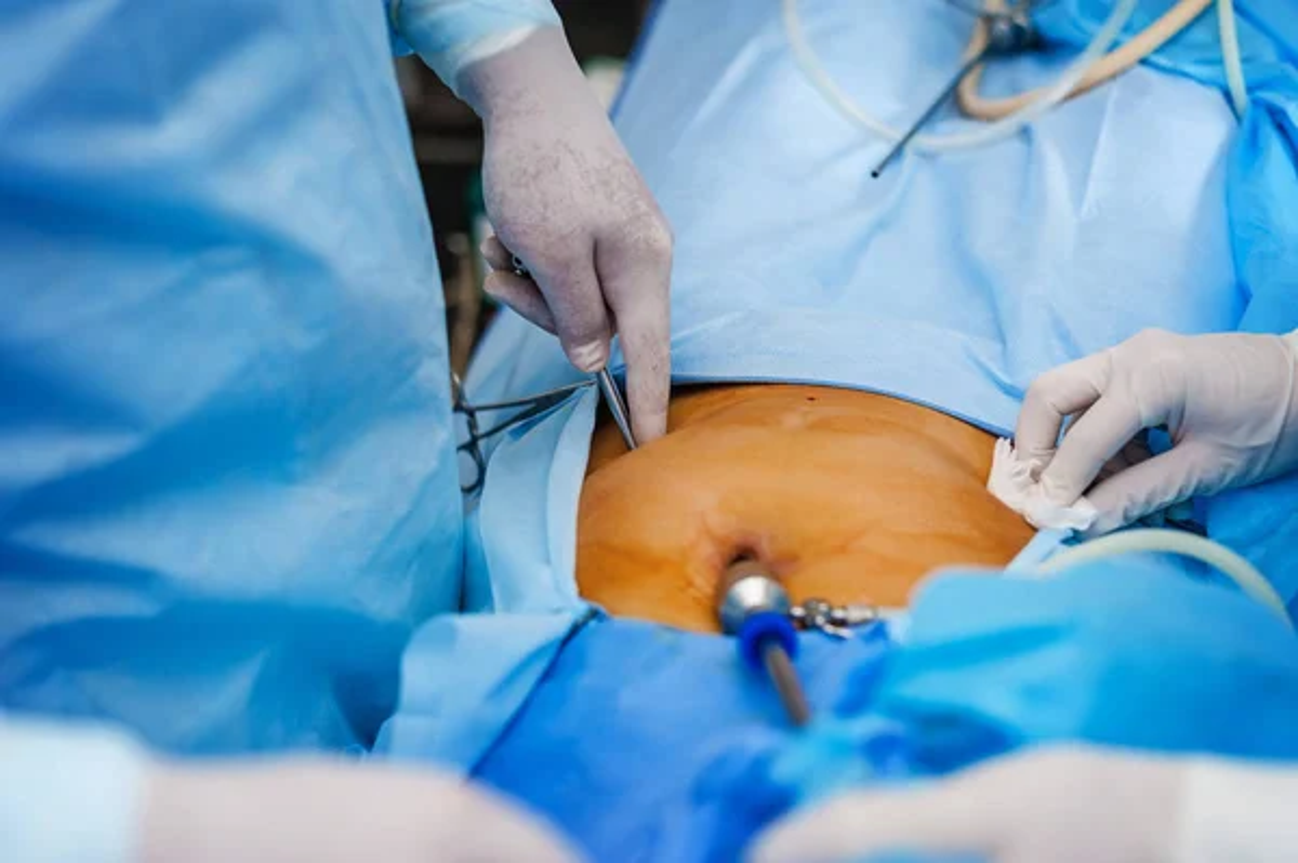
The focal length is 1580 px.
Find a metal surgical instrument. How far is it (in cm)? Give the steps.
Position in the image: (602, 377)
Opposite edges: (511, 254), (634, 446)
Span in pixels = √((634 − 511)² + (446 − 254)²) = 228 px
Actual span ≈ 10.0 cm
Depth = focal length × actual span / span in pixels = 1580 × 10.0 / 228 = 69.3 cm
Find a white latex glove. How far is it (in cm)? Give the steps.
Position in the image: (574, 219)
Opposite edges: (509, 50), (656, 435)
Span in pixels = √((656 − 509)² + (435 − 50)²) = 412 px
Actual span ≈ 17.1 cm
Depth = focal length × actual span / span in pixels = 1580 × 17.1 / 412 = 65.6 cm
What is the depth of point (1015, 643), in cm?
48.2
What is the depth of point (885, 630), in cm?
56.1
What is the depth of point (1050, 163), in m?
0.78
